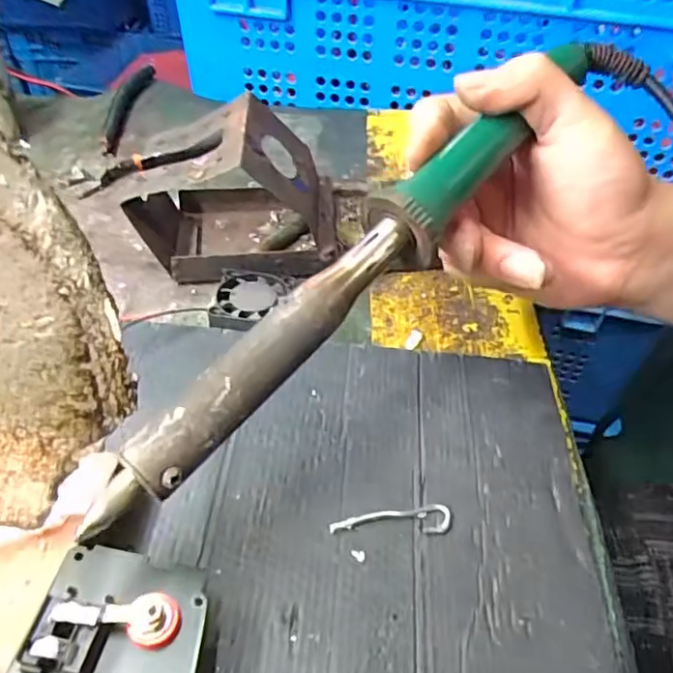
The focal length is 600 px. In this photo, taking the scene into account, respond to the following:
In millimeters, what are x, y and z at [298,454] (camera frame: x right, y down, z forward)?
(-16, 51, 254)

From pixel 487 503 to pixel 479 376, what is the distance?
0.229ft

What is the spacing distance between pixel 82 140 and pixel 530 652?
441 mm

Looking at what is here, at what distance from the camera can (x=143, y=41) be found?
177.7cm

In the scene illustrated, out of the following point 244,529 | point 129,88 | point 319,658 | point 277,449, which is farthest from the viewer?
point 129,88

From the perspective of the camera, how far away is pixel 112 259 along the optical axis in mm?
353

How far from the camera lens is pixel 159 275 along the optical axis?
343 millimetres

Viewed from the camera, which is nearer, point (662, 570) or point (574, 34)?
point (662, 570)

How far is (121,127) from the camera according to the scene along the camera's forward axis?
44.2 cm

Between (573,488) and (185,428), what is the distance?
16.6 cm

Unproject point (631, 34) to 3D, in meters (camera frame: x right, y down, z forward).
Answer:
(0.240, -0.245, 0.483)

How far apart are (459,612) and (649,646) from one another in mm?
168

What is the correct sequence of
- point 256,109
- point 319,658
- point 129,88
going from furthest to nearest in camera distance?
1. point 129,88
2. point 256,109
3. point 319,658

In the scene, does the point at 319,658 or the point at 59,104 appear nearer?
the point at 319,658

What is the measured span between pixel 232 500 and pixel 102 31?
1.893 m

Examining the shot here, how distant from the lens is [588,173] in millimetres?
231

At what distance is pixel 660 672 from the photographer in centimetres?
30.4

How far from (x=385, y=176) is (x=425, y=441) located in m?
0.238

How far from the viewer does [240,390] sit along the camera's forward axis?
0.182 meters

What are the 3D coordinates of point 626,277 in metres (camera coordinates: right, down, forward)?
(0.127, -0.026, 0.261)

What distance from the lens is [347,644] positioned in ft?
0.667

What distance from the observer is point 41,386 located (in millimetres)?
195

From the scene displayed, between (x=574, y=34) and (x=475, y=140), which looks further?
(x=574, y=34)
